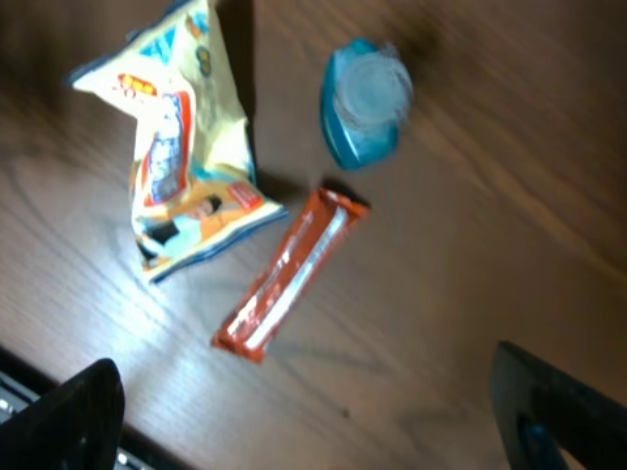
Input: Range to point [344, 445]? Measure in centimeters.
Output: 41 centimeters
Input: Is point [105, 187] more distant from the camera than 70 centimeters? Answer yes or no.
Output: no
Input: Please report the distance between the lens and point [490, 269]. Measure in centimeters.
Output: 38 centimeters
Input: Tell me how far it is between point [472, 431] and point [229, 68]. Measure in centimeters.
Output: 39 centimeters
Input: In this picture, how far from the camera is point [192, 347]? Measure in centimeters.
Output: 40 centimeters
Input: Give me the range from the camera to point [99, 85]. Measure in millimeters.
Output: 306 millimeters
